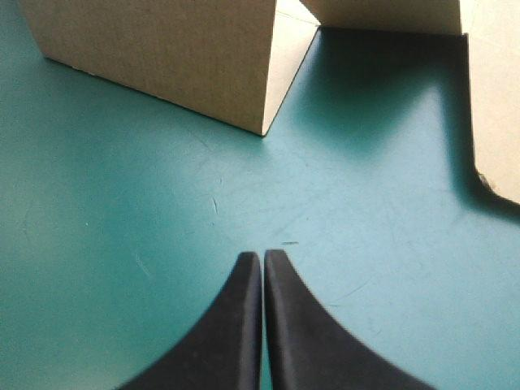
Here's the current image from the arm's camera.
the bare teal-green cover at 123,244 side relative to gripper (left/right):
left
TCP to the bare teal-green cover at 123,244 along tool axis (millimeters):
111
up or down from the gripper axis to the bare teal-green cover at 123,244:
down
